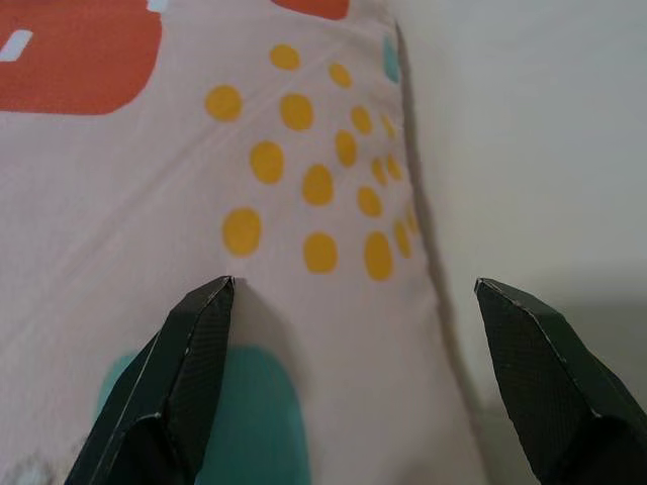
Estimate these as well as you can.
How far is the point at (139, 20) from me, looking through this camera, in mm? 129 mm
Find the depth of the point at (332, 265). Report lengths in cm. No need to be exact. 13 cm
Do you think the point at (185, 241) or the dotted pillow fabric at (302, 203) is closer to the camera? the point at (185, 241)
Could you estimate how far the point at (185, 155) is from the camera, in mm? 117 mm
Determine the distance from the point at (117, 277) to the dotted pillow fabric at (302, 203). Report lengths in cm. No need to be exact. 6 cm
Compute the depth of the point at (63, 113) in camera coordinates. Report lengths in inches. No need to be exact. 4 in
